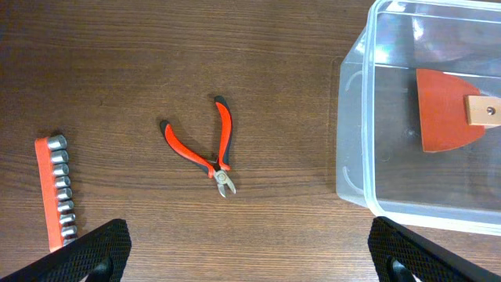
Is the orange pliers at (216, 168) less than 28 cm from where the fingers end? yes
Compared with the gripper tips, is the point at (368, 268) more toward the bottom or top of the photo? bottom
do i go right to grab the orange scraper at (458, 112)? yes
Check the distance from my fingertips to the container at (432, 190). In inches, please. 10.9
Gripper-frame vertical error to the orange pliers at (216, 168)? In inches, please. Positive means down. 2.9
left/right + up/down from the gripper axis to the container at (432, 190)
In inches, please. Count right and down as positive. [8.0, 4.0]
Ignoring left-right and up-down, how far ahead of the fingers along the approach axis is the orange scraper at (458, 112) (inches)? 8.3
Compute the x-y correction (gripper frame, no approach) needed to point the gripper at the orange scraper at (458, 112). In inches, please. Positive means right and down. [9.6, 1.1]
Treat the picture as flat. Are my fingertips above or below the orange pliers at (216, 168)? below
